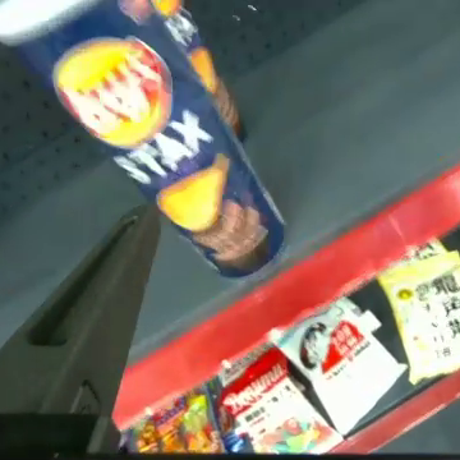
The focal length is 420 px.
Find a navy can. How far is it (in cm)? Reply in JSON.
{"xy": [110, 59], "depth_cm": 18.0}
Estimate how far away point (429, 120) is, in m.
0.33
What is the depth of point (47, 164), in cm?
48.6
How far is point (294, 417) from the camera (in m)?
0.62
